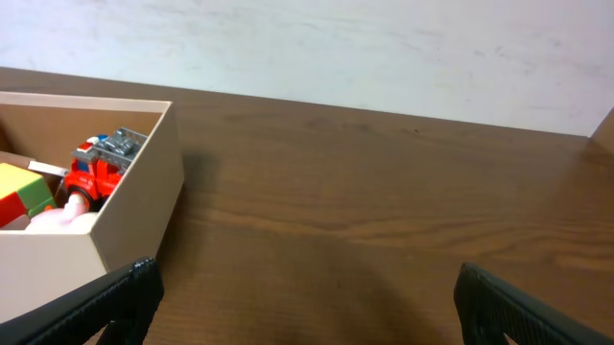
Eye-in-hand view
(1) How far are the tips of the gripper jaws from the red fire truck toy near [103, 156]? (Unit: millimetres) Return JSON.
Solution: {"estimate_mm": 264}
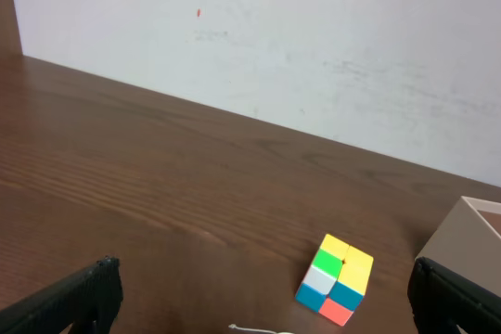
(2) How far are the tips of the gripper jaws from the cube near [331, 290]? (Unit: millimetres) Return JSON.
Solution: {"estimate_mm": 190}
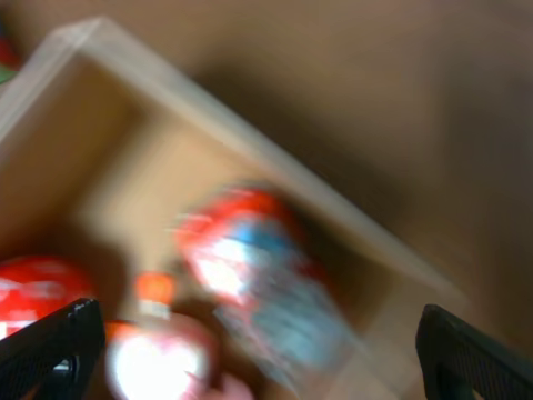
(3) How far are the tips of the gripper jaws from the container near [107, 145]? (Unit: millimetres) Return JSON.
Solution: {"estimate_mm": 178}
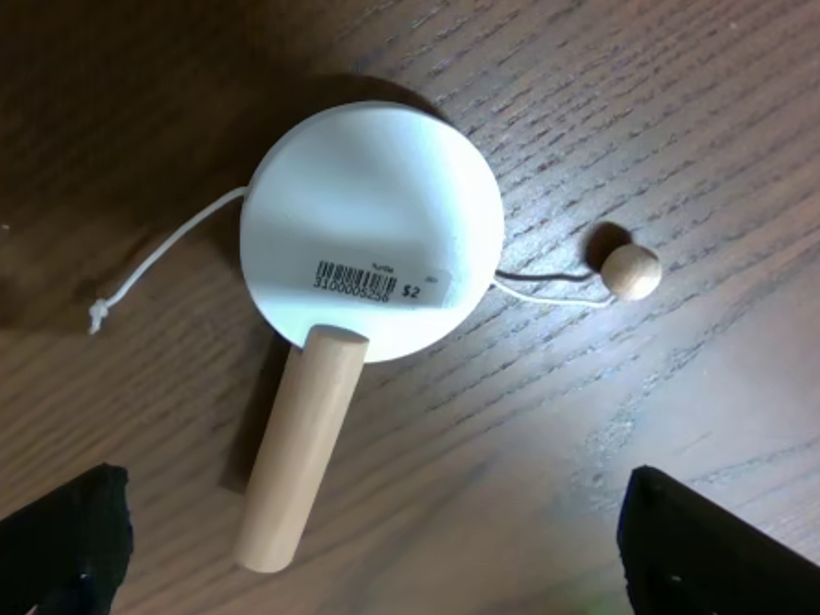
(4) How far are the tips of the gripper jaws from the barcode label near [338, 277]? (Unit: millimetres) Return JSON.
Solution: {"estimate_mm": 39}
